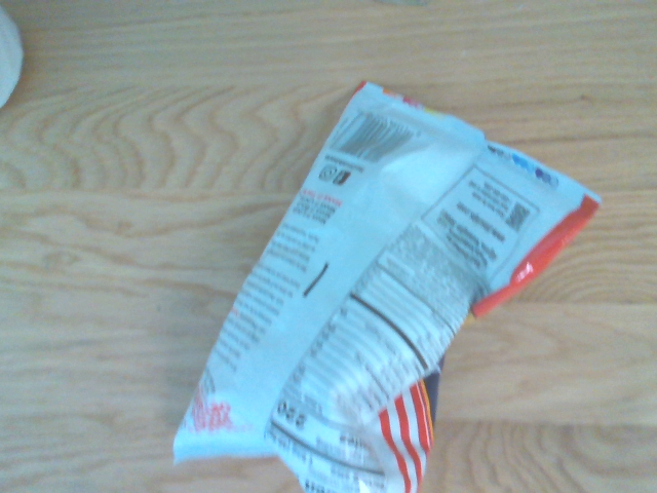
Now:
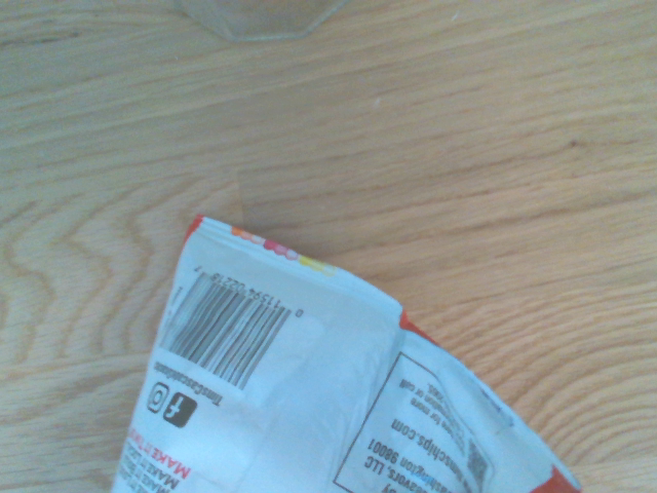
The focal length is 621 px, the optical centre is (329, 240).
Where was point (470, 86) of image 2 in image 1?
[524, 52]
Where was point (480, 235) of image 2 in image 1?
[517, 146]
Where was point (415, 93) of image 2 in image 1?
[488, 52]
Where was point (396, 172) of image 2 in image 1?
[469, 99]
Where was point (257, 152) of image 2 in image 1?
[381, 75]
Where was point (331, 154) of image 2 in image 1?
[429, 83]
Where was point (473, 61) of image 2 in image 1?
[528, 37]
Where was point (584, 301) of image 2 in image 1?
hidden
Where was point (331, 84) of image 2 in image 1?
[435, 38]
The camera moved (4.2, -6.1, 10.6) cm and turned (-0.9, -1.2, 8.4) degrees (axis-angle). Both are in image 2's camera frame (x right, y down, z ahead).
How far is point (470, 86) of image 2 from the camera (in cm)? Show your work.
Same point in image 1: (524, 52)
Lens distortion: small
Without the rotation = (524, 52) rotated by (0.9, 1.2, -8.4) degrees = (509, 12)
Parallax in y = 12 - 86 = -74 px
Pixels from centre = 12 - 240 = -228 px
Depth = (focal length * move down - pixels from centre * move ahead) / parallax = (621 * (-6.1) - (-228) * 10.6) / (-74) = (-3788.1 - (-2416.8)) / (-74) = -1371.3 / (-74) = 18.5 cm
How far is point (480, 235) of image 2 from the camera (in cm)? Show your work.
Same point in image 1: (517, 146)
Lens distortion: small
Without the rotation = (517, 146) rotated by (0.9, 1.2, -8.4) degrees = (515, 108)
Parallax in y = 108 - 235 = -127 px
Pixels from centre = 108 - 240 = -132 px
Depth = (focal length * move down - pixels from centre * move ahead) / parallax = (621 * (-6.1) - (-132) * 10.6) / (-127) = (-3788.1 - (-1399.2)) / (-127) = -2388.9 / (-127) = 18.8 cm
